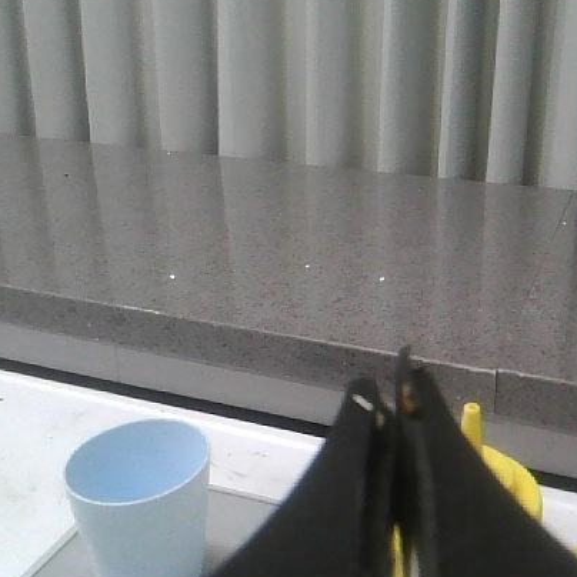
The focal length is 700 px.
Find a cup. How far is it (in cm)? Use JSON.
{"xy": [137, 479], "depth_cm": 40.7}
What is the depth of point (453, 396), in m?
0.553
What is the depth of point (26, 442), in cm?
59.9
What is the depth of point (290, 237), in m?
0.834
